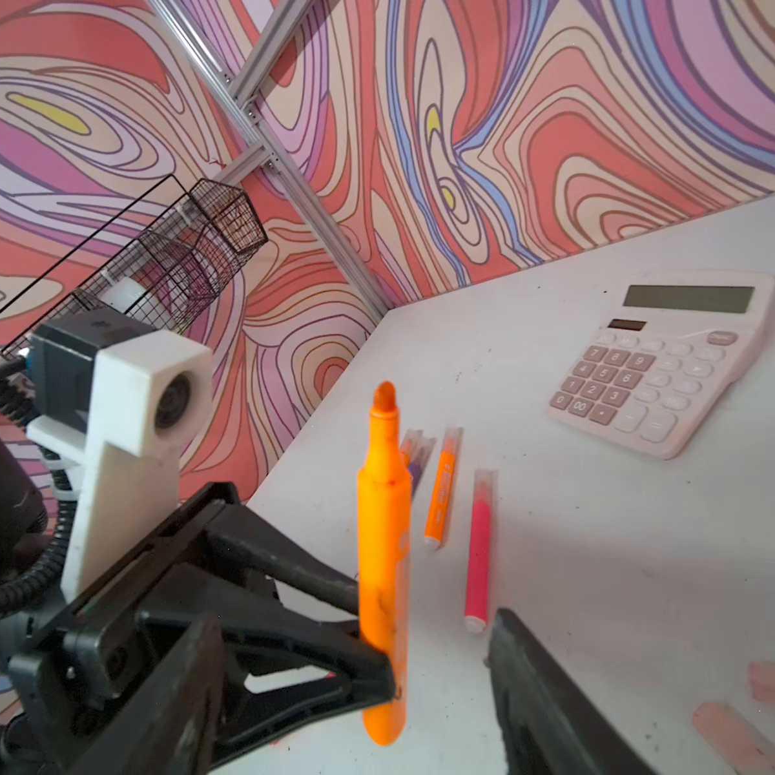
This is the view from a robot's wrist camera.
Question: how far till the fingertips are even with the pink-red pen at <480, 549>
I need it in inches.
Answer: Around 7.4 in.

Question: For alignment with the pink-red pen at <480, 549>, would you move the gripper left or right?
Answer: Right.

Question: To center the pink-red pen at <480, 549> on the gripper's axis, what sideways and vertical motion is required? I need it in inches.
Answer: 4.2 in right, 6.8 in down.

